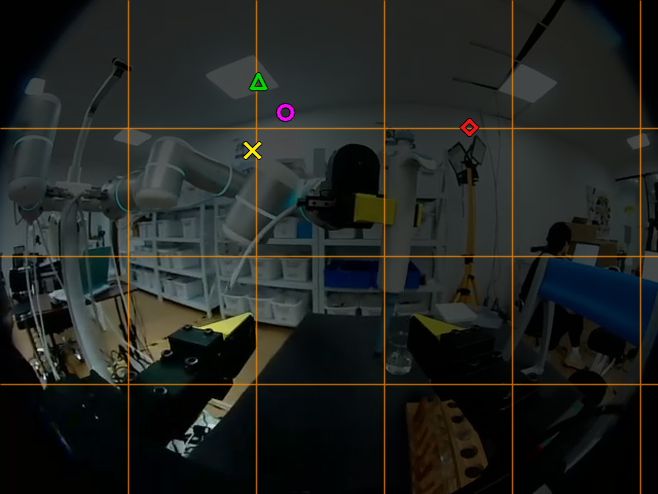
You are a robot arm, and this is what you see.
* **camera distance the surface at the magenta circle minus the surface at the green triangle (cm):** 76
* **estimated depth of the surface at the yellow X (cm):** 259
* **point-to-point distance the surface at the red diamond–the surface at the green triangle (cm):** 252
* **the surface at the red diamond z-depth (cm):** 205
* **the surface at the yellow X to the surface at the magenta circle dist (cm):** 68
